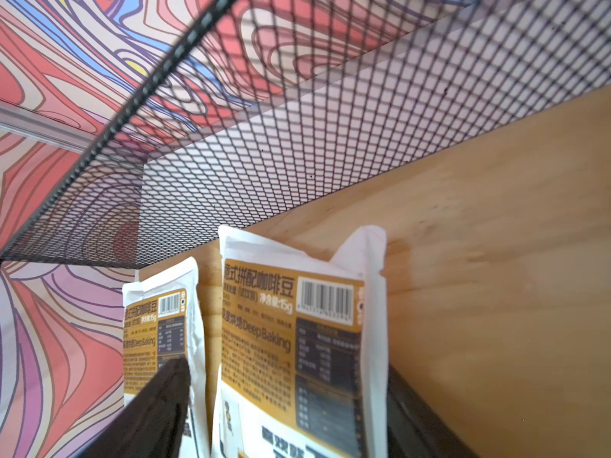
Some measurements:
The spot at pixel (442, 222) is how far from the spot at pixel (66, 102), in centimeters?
58.9 centimeters
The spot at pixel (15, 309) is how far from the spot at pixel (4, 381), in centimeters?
11.1 centimeters
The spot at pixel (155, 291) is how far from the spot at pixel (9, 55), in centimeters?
42.4 centimeters
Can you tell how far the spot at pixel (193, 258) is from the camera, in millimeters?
151 millimeters
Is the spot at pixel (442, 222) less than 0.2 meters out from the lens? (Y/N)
Y
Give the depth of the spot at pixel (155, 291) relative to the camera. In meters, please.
0.165 meters
